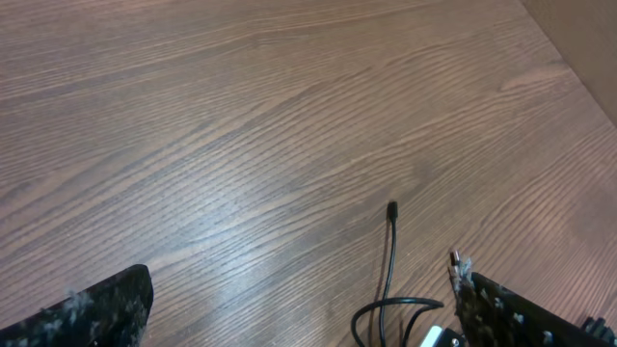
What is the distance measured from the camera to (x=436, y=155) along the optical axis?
0.47 metres

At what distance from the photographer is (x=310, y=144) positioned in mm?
407

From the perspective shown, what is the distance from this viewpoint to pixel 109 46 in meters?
0.36

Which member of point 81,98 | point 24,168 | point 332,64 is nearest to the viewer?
point 24,168

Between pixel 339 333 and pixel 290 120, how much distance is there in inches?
10.19

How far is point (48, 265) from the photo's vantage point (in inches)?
10.98

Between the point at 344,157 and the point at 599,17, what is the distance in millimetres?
633

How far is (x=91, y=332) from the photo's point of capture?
7.0 cm

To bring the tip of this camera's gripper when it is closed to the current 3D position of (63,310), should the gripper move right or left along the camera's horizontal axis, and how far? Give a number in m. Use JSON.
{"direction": "left", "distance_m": 0.050}

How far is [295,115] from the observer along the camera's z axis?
41.4 centimetres

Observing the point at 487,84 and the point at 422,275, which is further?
the point at 487,84

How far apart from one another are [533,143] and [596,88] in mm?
270

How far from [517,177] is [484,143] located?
3.09 inches

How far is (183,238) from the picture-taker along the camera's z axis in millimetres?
322

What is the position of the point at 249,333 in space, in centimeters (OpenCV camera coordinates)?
(-6.0, 16.0, 31.3)

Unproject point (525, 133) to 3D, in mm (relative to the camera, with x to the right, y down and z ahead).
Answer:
(388, -73, 557)

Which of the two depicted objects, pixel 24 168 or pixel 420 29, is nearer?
pixel 24 168

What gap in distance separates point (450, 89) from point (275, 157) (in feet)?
1.12

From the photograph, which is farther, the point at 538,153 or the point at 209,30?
the point at 538,153

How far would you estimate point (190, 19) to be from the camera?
1.347 ft

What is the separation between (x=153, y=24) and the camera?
1.284 feet

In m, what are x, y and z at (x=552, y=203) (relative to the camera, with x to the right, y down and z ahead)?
(0.406, 0.050, 0.518)

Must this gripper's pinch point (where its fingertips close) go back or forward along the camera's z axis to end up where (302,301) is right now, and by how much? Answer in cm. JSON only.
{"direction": "forward", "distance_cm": 24.4}

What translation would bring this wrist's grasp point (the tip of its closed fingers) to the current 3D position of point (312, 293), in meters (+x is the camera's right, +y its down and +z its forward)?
(0.005, 0.098, 0.251)

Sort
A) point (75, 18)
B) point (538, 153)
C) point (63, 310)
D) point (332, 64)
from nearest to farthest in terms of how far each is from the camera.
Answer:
point (63, 310) → point (75, 18) → point (332, 64) → point (538, 153)

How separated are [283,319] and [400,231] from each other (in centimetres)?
18.3

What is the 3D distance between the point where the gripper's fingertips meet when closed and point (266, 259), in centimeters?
25.8
